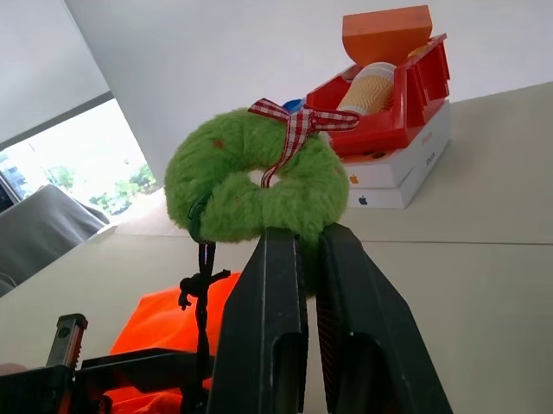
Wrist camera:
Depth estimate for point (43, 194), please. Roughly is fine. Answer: 110 centimeters or so.
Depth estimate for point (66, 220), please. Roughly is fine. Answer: 111 centimeters or so.
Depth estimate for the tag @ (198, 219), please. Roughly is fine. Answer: 10 centimeters or so.
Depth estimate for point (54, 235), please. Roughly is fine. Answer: 106 centimeters or so.
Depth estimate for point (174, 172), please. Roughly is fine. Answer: 11 centimeters or so.
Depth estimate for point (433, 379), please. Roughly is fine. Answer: 6 centimeters or so.
